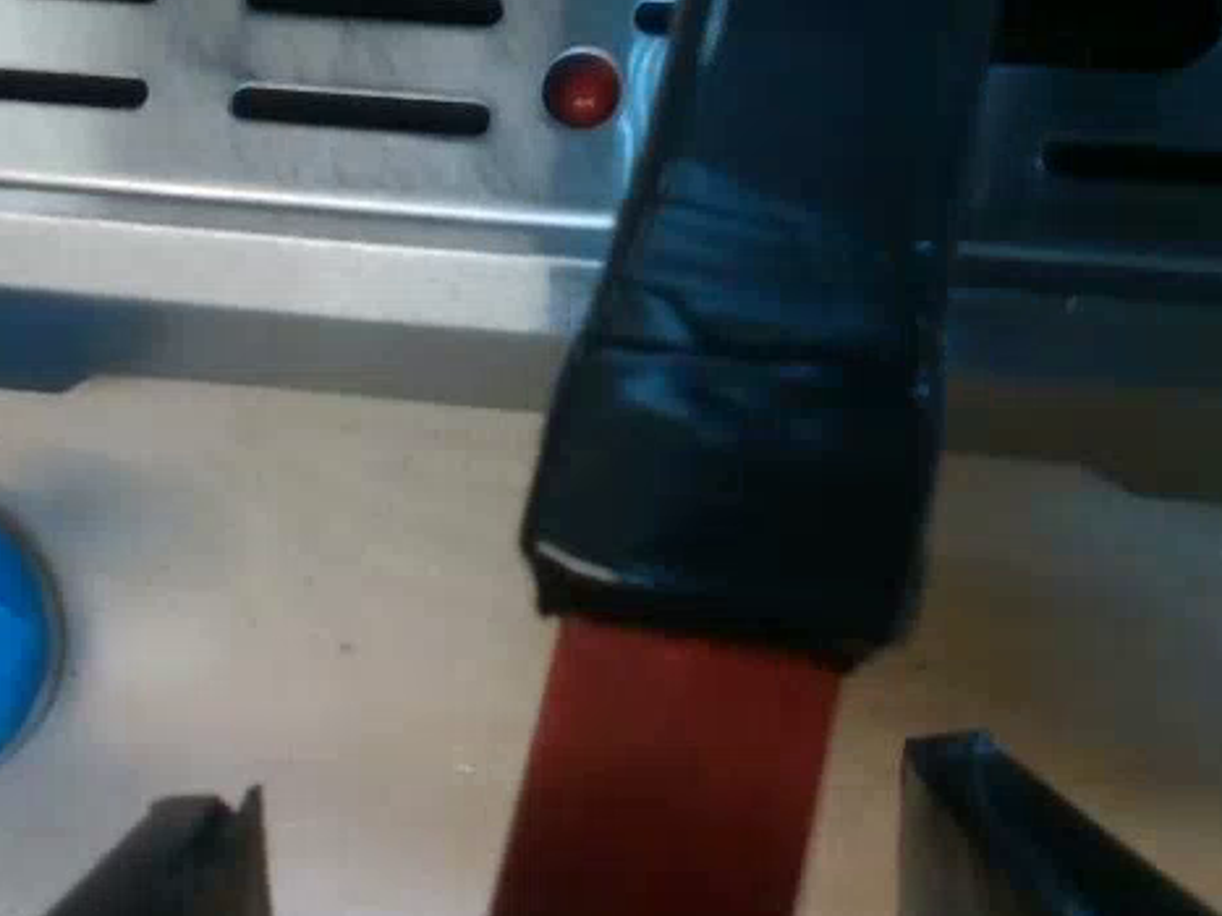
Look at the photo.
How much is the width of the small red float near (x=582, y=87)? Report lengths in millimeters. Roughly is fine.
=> 11 mm
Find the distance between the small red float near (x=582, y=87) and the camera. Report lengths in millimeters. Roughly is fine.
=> 219 mm
